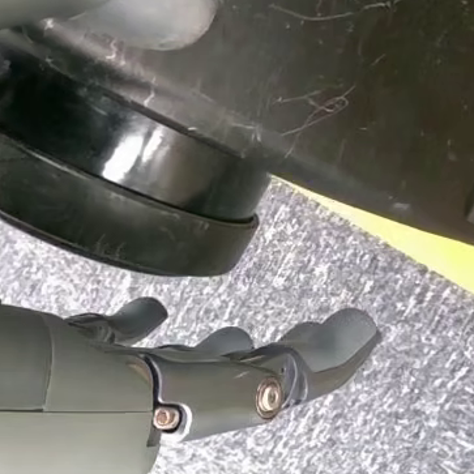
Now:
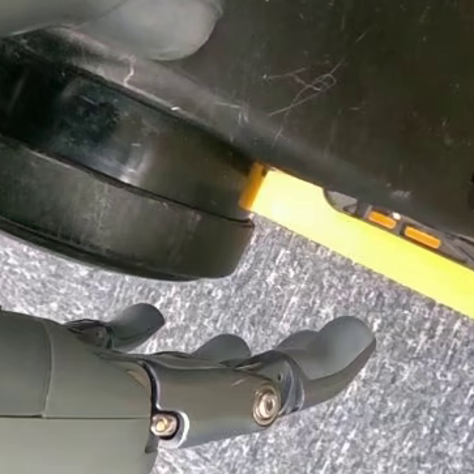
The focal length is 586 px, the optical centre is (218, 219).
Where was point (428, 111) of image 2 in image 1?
[436, 129]
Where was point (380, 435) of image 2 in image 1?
[362, 390]
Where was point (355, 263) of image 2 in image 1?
[353, 224]
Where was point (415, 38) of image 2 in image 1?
[430, 60]
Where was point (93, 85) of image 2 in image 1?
[113, 103]
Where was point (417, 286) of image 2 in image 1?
[410, 253]
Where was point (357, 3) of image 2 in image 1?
[375, 28]
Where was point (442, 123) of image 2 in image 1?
[447, 140]
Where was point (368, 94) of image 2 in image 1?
[379, 115]
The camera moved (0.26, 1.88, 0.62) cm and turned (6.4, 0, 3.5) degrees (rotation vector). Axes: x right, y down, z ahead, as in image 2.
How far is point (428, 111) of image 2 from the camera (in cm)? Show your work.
Same point in image 1: (436, 129)
Lens distortion: small
Without the rotation = (436, 129) rotated by (-6.4, 0, -3.5) degrees = (430, 182)
Shift in y = 182 - 111 = 71 px
Pixels from centre = 182 - 219 = -37 px
Depth = (focal length · move down - pixels from centre · move ahead) / shift = (586 · 1.88 - (-37) · 0.62) / 71 = (1101.68 - (-22.94)) / 71 = 1124.62 / 71 = 15.8 cm
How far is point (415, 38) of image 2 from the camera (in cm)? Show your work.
Same point in image 1: (430, 60)
Lens distortion: small
Without the rotation = (430, 60) rotated by (-6.4, 0, -3.5) degrees = (417, 116)
Shift in y = 116 - 38 = 78 px
Pixels from centre = 116 - 219 = -103 px
Depth = (focal length · move down - pixels from centre · move ahead) / shift = (586 · 1.88 - (-103) · 0.62) / 78 = (1101.68 - (-63.86)) / 78 = 1165.54 / 78 = 14.9 cm
